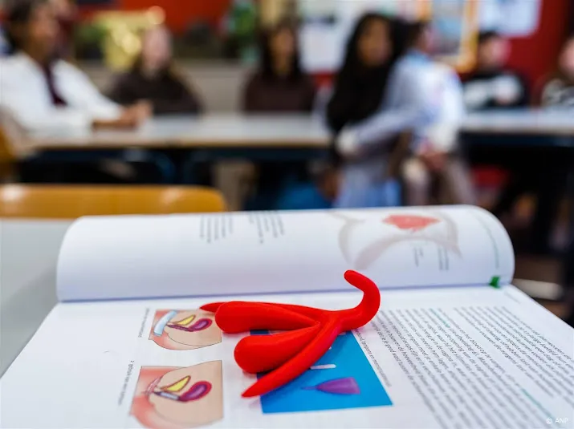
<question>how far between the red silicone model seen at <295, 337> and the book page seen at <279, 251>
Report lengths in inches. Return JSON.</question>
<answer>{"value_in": 2.8}</answer>
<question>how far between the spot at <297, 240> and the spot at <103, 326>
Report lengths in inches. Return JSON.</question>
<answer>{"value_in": 5.0}</answer>
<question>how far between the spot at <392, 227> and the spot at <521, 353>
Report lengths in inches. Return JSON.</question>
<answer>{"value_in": 4.6}</answer>
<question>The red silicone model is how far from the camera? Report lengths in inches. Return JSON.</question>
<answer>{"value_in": 17.8}</answer>
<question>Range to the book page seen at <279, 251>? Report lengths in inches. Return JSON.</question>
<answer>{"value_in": 20.0}</answer>
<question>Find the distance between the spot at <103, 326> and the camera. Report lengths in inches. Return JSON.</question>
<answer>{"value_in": 18.8}</answer>
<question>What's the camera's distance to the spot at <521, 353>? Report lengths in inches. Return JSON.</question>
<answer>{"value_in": 17.9}</answer>
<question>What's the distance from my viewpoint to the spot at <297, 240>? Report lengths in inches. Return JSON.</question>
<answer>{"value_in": 20.1}</answer>
